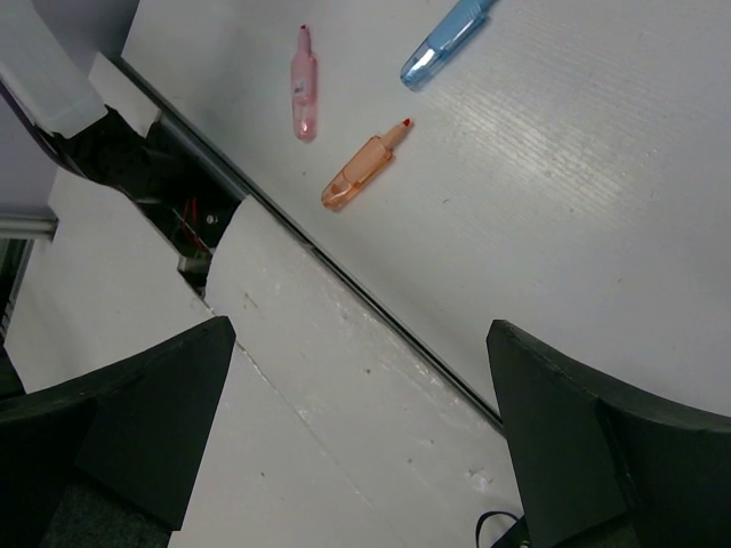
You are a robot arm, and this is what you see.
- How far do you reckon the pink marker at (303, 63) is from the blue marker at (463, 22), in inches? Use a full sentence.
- Taking depth into account, the pink marker at (303, 63) and the blue marker at (463, 22) are 6.7 inches apart.
